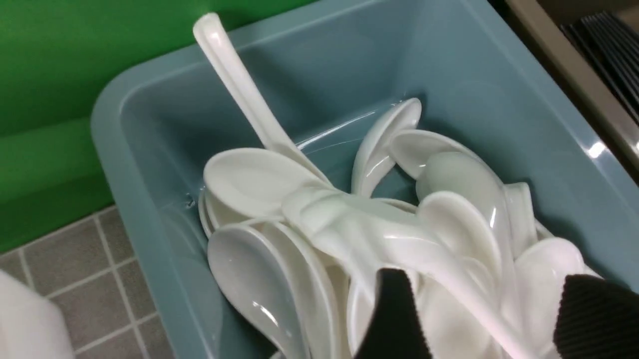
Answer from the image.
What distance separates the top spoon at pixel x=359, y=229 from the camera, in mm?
195 millimeters
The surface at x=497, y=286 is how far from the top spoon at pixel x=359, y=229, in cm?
8.2 centimeters
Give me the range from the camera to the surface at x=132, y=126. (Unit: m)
0.229 meters
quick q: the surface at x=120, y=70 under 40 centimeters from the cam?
yep
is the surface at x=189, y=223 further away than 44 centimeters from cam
nope
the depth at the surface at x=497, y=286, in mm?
223 millimeters
